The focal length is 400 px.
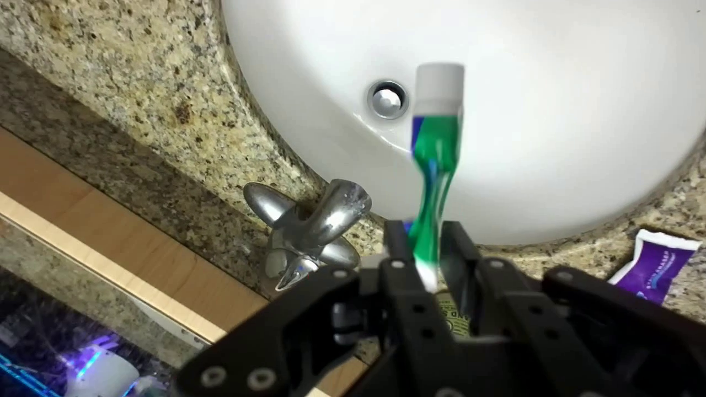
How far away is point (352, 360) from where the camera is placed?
1.596ft

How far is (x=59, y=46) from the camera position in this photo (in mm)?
414

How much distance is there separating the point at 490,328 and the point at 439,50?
10.41 inches

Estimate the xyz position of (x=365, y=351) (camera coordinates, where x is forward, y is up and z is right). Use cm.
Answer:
(49.7, -18.5, 1.5)

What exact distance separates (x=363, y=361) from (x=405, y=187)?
0.227 m

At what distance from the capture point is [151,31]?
374 millimetres

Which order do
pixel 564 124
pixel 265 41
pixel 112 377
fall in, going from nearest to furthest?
pixel 564 124
pixel 265 41
pixel 112 377

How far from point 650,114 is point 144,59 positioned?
441 mm

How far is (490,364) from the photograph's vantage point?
88mm

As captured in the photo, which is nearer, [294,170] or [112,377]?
[294,170]

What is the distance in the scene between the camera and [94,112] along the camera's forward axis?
1.493 ft

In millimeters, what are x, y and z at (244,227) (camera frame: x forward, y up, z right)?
(490, -33, -132)

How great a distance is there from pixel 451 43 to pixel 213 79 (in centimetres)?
22.2

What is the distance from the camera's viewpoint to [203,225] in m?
0.460

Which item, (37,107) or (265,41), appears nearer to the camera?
(265,41)

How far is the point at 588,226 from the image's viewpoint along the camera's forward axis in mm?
376

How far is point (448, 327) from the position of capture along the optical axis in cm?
9.2
